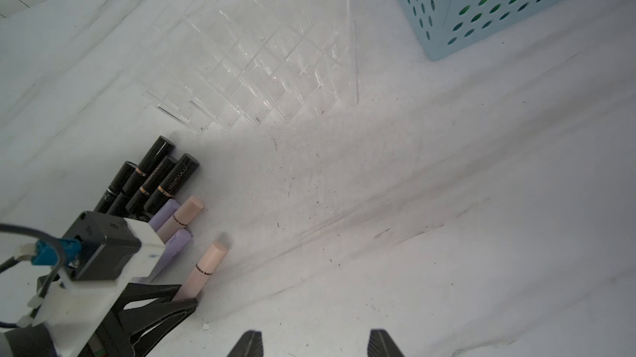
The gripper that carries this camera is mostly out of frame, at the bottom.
Along the gripper's pointing direction, the blue basket near (448, 29) lies ahead of the fingertips by 0.19m.
From the fingertips, the distance to the pale pink tube near (209, 266) comes to 0.21m.
The fingertips would draw even with the black lipsticks near (155, 174) after a forward move of 0.22m.
Relative to where the gripper currently aims, the blue basket near (448, 29) lies 0.11m to the right and 0.12m up.
The side offset from the fingertips to the black lipsticks near (155, 174) works out to 0.19m to the left.
